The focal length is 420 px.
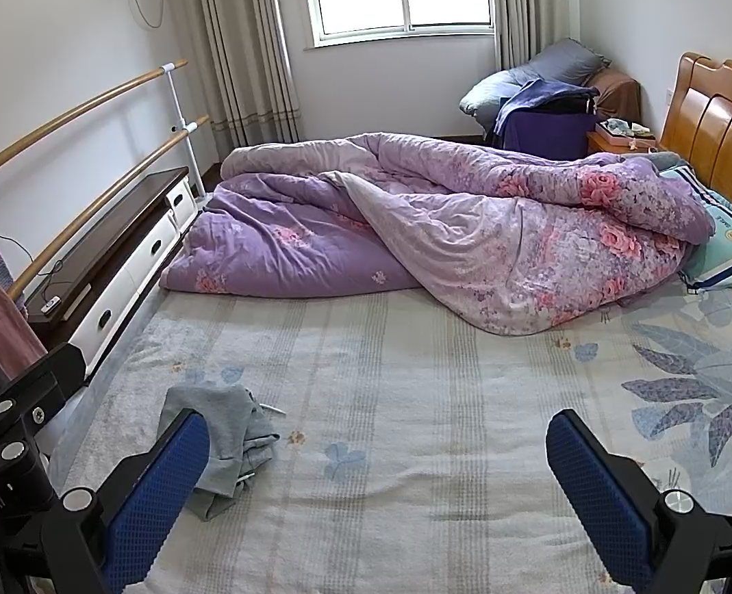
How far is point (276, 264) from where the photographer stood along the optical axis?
1.157 meters

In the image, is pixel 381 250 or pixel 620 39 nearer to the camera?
pixel 381 250

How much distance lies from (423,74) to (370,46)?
469mm

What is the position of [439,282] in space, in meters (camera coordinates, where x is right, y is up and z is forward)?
(0.186, 0.035, 1.052)

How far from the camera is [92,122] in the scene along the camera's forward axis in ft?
6.459

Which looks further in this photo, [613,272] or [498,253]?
[498,253]

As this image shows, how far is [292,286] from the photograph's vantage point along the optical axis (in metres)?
1.128

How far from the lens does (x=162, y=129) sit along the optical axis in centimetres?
269.0

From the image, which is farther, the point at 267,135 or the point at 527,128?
the point at 267,135

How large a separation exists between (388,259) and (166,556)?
2.899 ft

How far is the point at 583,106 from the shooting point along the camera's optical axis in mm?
1966

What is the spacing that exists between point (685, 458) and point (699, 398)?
6.87 inches

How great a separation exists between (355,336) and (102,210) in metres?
1.980

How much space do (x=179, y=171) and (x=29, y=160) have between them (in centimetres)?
105.6

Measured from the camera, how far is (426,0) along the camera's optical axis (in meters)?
2.651

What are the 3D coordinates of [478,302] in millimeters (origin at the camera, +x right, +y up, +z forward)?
(273, -13, 1004)

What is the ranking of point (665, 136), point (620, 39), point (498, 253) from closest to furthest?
point (498, 253) < point (665, 136) < point (620, 39)

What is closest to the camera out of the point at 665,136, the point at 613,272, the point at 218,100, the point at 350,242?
the point at 613,272

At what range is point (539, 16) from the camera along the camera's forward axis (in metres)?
2.447

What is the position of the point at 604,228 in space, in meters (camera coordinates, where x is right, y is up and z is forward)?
(0.610, 0.177, 0.951)

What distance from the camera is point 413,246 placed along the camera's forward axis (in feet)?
3.546

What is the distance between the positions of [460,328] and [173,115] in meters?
2.883

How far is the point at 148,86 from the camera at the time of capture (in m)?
2.457
